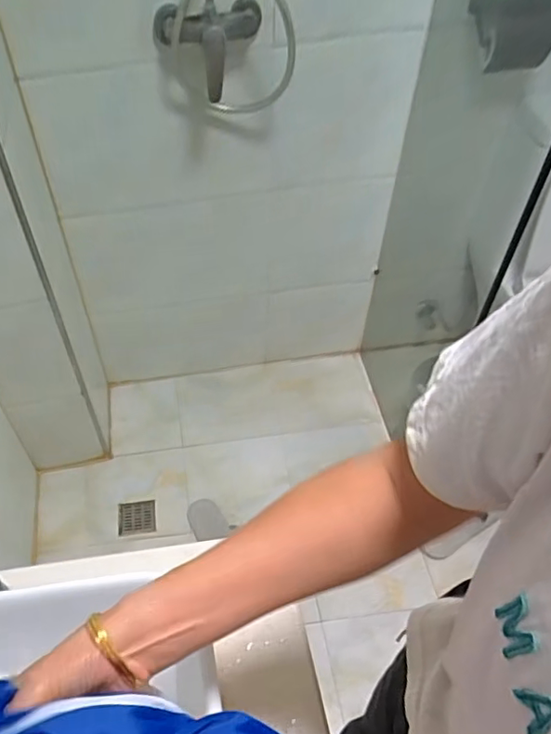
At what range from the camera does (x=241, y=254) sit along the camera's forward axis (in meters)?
1.652

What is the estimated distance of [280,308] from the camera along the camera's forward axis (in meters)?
1.823

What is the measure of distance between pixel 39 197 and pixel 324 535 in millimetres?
1312

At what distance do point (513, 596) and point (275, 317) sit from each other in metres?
1.609

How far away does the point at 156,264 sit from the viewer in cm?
161.3

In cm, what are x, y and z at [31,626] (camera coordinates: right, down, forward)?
(-22.9, 24.2, 46.8)

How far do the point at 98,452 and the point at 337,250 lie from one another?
35.45 inches

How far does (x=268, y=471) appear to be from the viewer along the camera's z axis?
1.717 m

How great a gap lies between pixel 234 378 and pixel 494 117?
928 mm

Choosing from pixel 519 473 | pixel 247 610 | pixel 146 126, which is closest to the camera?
pixel 519 473

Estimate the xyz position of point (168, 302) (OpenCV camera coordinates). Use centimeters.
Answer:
(-32.4, -16.4, 172.7)

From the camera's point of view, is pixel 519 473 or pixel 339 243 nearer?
pixel 519 473

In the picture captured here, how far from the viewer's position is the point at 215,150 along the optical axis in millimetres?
1498

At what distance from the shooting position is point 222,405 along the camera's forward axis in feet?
5.908

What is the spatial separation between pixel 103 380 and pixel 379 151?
1.014 metres

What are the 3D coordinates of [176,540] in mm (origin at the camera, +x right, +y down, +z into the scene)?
(-283, 494, 1510)

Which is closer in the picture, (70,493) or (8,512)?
(8,512)

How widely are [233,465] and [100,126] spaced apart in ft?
2.998

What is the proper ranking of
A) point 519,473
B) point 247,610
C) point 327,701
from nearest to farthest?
1. point 519,473
2. point 247,610
3. point 327,701

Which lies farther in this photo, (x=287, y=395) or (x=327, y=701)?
(x=287, y=395)

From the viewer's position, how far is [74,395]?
147.4cm

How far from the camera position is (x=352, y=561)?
0.354 m

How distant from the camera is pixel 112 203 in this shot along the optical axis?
1504mm
